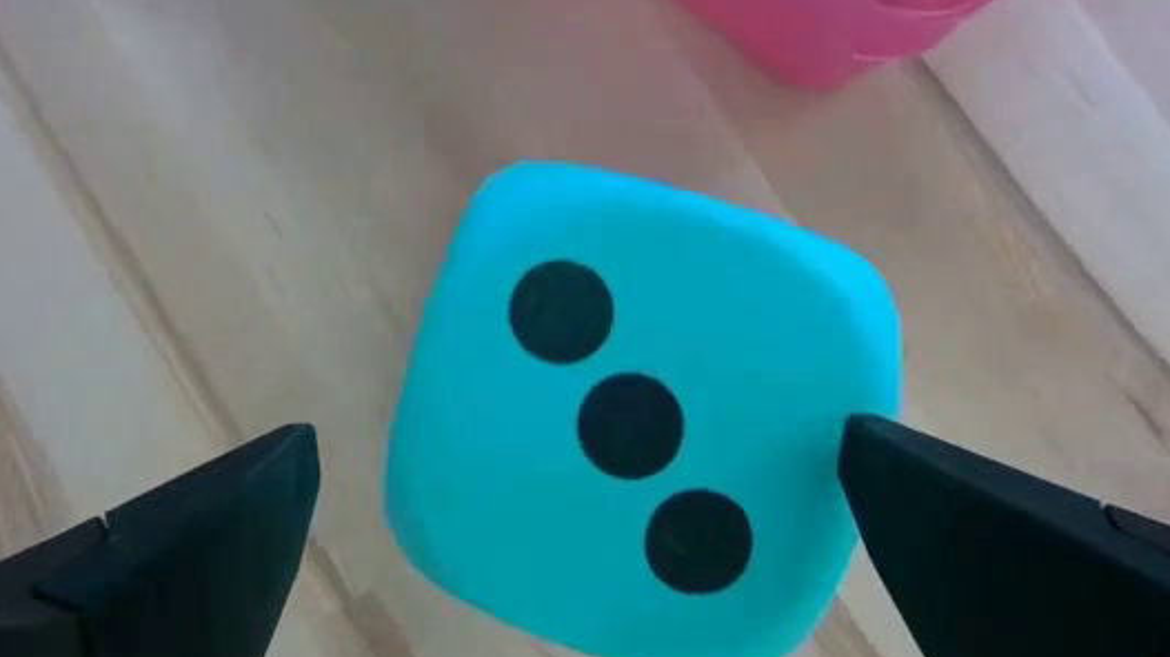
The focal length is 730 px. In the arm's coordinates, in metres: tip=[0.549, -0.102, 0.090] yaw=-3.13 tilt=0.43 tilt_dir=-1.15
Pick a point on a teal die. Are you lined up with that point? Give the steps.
Teal die: pixel (629, 442)
Going straight down, the gripper lands at: (599, 451)
Offset right in the picture ≈ 0.005 m
Offset up in the picture ≈ 0.002 m
Picture right, in the arm's axes = (cos(yaw), sin(yaw)) = (cos(-3.13), sin(-3.13)) = (-1.000, -0.012)
Picture up, in the arm's axes = (-sin(yaw), cos(yaw)) = (0.012, -1.000)
Move = offset right × picture right + offset up × picture up = 0.005 × (-1.000, -0.012) + 0.002 × (0.012, -1.000) = (-0.005, -0.002) m
Target = tip + move = (0.549, -0.102) + (-0.005, -0.002) = (0.544, -0.104) m
Length of the move = √((-0.005)² + (-0.002)²) = 0.005 m
Lined up (within 0.02 m)? 0.005 < 0.02, so yes
